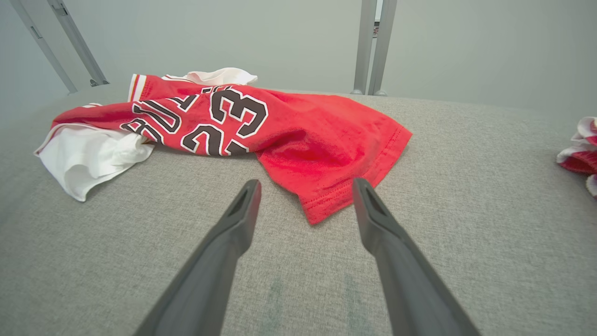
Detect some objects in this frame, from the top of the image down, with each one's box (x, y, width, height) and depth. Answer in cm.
1. white cloth: [34, 68, 223, 134], 21.2 cm
2. red and white cloth: [36, 73, 375, 152], 20.6 cm

